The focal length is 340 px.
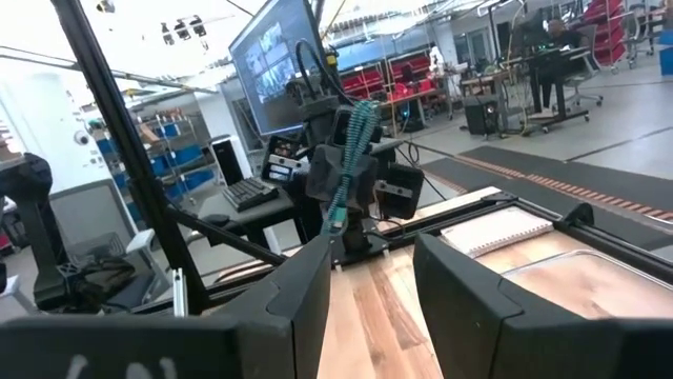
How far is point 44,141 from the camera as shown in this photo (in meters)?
3.39

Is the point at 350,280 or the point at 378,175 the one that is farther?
the point at 350,280

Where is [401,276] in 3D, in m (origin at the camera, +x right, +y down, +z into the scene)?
(0.115, 0.159, 0.639)

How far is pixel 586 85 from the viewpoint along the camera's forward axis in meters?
4.90

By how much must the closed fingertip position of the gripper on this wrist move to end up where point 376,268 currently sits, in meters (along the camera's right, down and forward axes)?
(0.065, 0.139, 0.584)

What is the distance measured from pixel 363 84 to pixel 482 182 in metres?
2.61

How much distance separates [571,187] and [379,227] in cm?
250.6

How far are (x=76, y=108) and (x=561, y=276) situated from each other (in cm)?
466.5

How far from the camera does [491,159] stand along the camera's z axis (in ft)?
12.77

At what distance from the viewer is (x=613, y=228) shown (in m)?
2.01

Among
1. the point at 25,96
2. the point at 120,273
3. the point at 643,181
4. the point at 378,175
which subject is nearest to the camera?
the point at 378,175

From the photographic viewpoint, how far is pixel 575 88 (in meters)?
4.60

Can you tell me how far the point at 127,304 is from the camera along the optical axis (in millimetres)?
1656

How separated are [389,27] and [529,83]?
2.10 metres

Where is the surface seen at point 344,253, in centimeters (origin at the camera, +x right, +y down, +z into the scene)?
(1.0, 13.5, 74.3)

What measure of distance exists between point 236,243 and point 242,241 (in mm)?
14

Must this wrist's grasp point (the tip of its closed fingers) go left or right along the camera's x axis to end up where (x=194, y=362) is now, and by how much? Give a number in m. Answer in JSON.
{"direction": "left", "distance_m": 0.026}

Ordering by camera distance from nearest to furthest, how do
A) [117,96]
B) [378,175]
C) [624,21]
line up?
[378,175] < [117,96] < [624,21]

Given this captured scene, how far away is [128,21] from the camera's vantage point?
13.430 feet

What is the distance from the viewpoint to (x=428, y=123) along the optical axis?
5.50 metres

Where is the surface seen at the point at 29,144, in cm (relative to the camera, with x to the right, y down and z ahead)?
(-301.7, -45.0, 328.4)

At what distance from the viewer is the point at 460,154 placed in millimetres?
4452

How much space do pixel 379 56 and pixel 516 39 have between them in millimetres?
1869

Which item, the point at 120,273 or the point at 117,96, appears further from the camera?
the point at 120,273

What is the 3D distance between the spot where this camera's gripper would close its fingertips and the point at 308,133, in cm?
37.8

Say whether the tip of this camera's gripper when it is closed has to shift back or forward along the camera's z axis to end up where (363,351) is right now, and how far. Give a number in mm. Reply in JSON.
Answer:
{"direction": "forward", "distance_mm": 372}

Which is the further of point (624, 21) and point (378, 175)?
point (624, 21)
